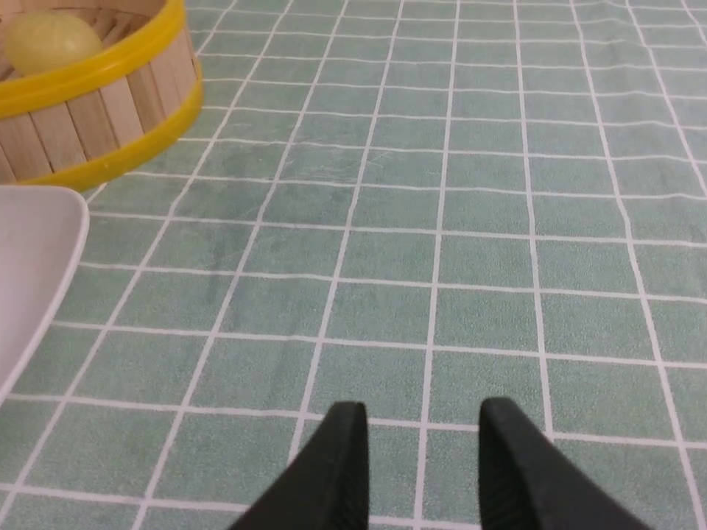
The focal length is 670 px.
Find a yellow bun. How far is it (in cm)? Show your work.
Location: (51, 39)
Opposite edges: (5, 50), (91, 27)
Size in the image = sqrt((91 - 5)**2 + (50 - 27)**2) = 89 px
Real size ~ 5.1 cm
Depth = focal length * real size / size in the image = 670 * 5.1 / 89 = 38.4 cm
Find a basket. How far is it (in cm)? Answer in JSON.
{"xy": [61, 127], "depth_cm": 35.6}
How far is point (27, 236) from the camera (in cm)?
33.2
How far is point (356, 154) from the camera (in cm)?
40.6
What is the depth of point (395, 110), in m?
0.445
